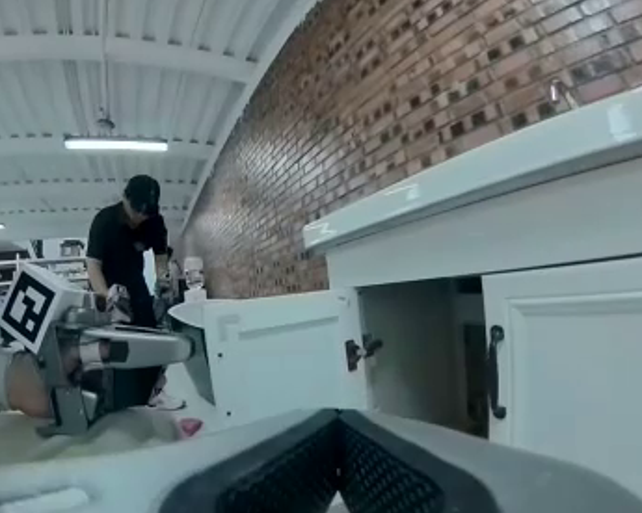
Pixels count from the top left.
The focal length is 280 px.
### Am I right that the point at (194, 121) is closer to the camera than the point at (549, 60), or not? (Y/N)
N

### Q: distance between the point at (274, 218) and the point at (549, 60) in feet?
5.6

### What's the distance from my viewpoint to the point at (201, 372) in feet?
5.5

